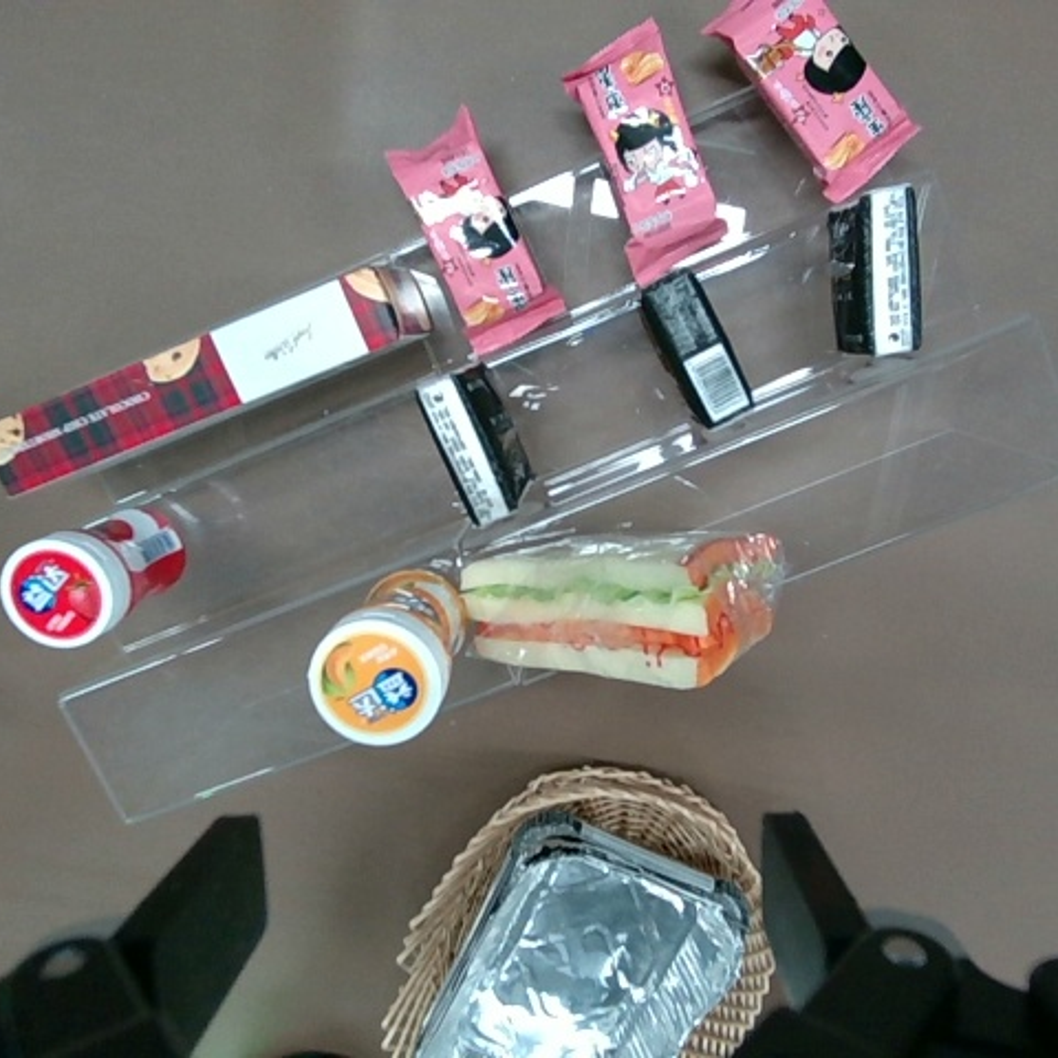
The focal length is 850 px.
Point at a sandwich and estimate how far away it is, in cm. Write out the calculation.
Position in the image: (660, 611)
Opposite edges: (621, 538), (621, 677)
Size in the image = 677 - 538 = 139 px
Real size ≈ 5.5 cm
Distance from the camera = focal length · real size / size in the image = 850 · 5.5 / 139 = 33.6 cm
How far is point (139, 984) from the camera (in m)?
0.104
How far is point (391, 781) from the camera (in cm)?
60.7
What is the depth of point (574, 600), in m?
0.348
